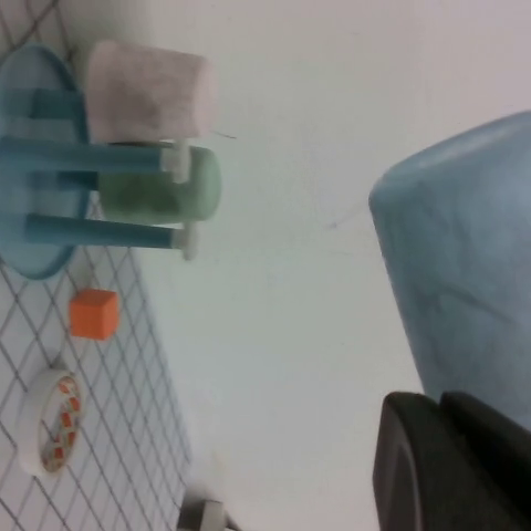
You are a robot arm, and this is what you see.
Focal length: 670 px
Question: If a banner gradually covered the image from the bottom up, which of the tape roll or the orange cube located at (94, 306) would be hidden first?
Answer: the tape roll

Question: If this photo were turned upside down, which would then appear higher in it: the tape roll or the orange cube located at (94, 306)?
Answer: the tape roll

